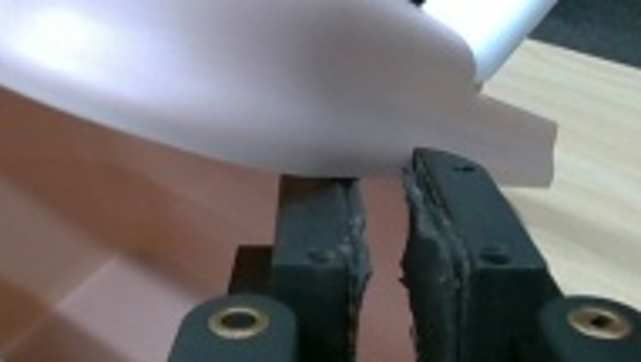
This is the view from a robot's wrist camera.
Prompt: If you measured from the camera, how much farther would the surface at (145, 266) be than the surface at (495, 340)? Answer in a sentence.
Response: The depth of the surface at (145, 266) exceeds that of the surface at (495, 340) by 0.291 metres.

Prompt: How far is the surface at (632, 105) away from the surface at (263, 8)? Answer in a sentence.
Response: Going straight from the surface at (632, 105) to the surface at (263, 8) covers 0.402 metres.

Prompt: Does the surface at (448, 310) sit beyond the 0.05 metres mark from the camera? Answer yes or no.
Response: Yes

